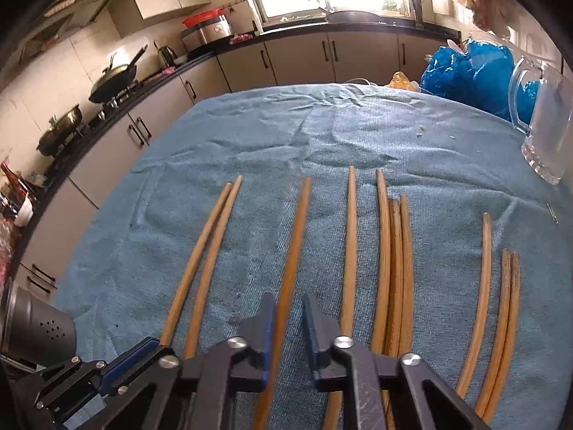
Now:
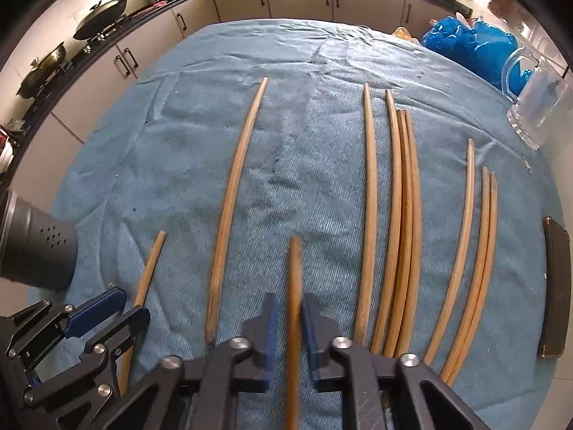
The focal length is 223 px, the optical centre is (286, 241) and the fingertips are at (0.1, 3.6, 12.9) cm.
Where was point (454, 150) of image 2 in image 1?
[465, 238]
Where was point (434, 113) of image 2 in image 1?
[440, 187]
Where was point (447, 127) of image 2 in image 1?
[457, 204]
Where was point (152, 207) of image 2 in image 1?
[130, 328]
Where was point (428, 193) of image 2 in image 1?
[426, 322]
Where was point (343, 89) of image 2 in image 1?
[324, 179]
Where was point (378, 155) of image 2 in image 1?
[360, 278]
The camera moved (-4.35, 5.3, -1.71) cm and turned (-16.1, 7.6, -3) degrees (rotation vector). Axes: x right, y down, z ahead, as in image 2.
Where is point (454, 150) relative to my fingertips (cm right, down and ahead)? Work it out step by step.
Match in image 1: (465, 238)
Lens distortion: too large to triangulate
Depth ≈ 15.1 cm
Right of the camera ≈ 15.7 cm
Down from the camera ≈ -8.5 cm
Offset = (right, down, depth) − fingertips = (15.7, -8.5, 15.1) − (0.1, 3.6, 12.9) = (15.6, -12.1, 2.2) cm
Would the fingertips close on that exact spot? no
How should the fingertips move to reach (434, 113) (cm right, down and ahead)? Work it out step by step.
Match in image 1: (440, 187)
Lens distortion: too large to triangulate
Depth ≈ 16.5 cm
Right of the camera ≈ 15.5 cm
Down from the camera ≈ -13.4 cm
Offset = (right, down, depth) − fingertips = (15.5, -13.4, 16.5) − (0.1, 3.6, 12.9) = (15.4, -17.0, 3.6) cm
Would the fingertips close on that exact spot? no
